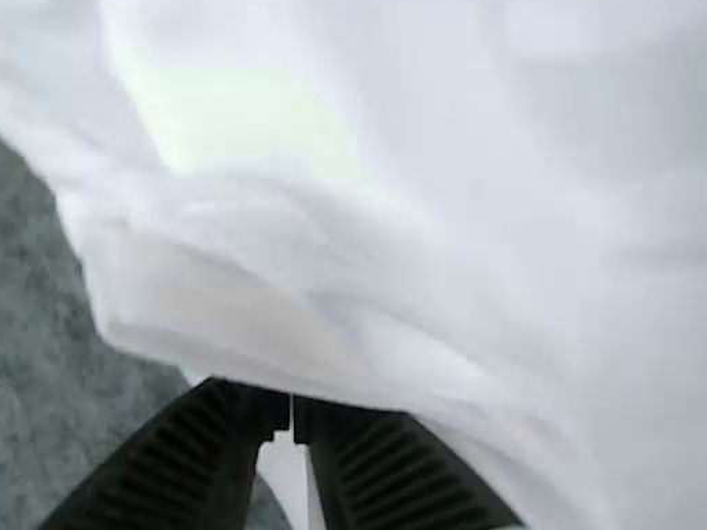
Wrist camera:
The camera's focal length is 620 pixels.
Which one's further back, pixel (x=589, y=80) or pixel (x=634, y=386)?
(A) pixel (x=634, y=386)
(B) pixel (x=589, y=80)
(A) pixel (x=634, y=386)
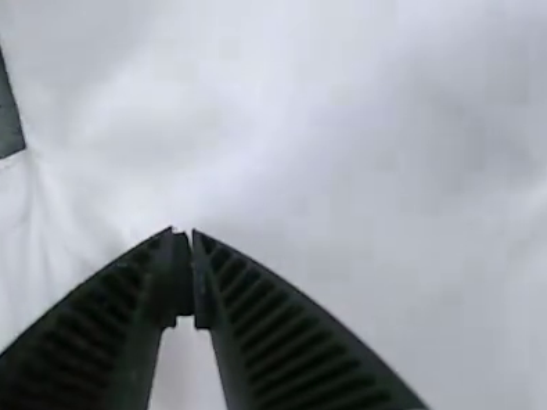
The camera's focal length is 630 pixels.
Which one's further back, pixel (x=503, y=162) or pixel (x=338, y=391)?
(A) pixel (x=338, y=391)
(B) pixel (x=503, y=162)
(B) pixel (x=503, y=162)
